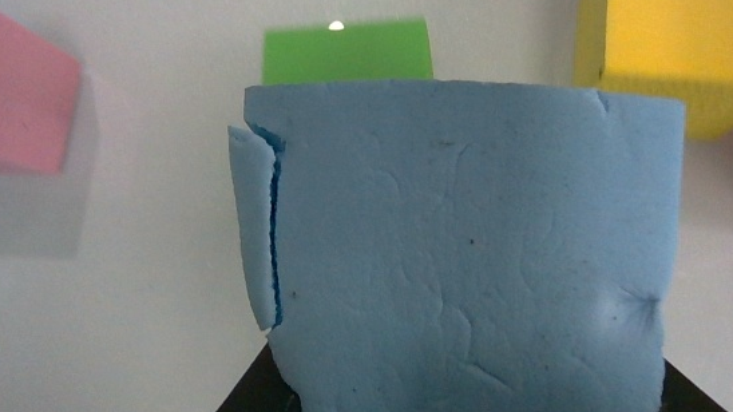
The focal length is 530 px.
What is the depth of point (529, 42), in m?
0.254
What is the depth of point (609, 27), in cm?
18.4
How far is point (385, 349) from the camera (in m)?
0.068
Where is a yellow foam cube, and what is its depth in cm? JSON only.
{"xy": [688, 19], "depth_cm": 18.0}
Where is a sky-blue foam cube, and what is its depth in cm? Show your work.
Position in the image: (467, 266)
Endpoints: (245, 280), (669, 280)
Size in the image = 669 - 245 = 424 px
True size ≈ 5.6 cm
Depth = focal length * true size / size in the image = 530 * 5.6 / 424 = 7.0 cm
